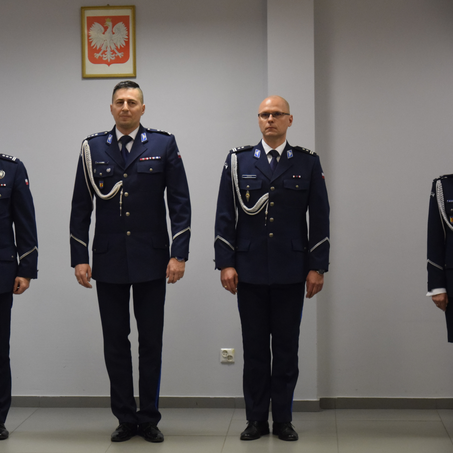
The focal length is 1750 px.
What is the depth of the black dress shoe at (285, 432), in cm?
953.1
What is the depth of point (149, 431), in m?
9.479
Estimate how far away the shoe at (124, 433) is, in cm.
956.3
